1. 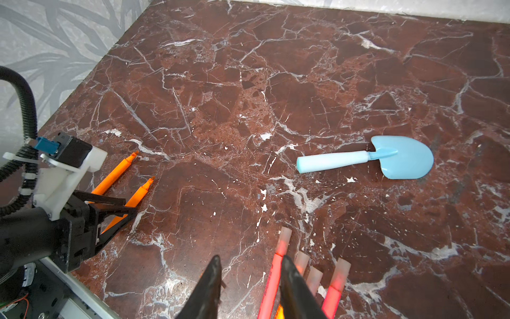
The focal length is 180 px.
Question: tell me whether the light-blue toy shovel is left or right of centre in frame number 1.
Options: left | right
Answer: right

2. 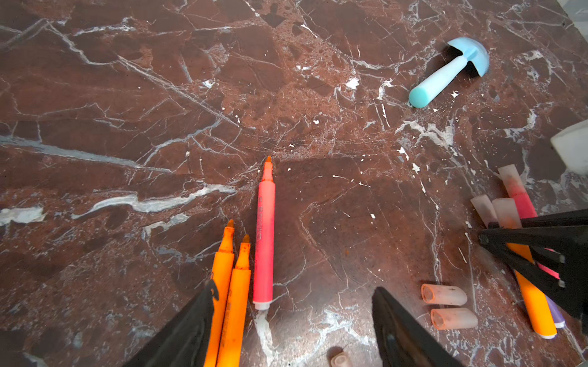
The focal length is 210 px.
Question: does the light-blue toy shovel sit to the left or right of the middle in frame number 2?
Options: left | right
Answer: right

